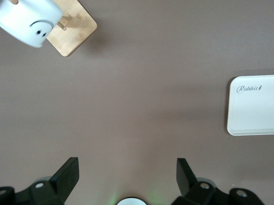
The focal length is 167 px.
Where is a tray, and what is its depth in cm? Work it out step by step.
Location: (252, 106)
Endpoints: (250, 76), (250, 135)
Size in pixels = 135 - 76 = 59 px
Real size ≈ 22.2 cm
Distance = focal length * real size / size in pixels = 167 * 22.2 / 59 = 62.8 cm
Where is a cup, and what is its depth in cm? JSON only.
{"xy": [30, 19], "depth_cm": 28.6}
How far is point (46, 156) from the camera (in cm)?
65.9
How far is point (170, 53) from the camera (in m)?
0.568
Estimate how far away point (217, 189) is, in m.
0.105
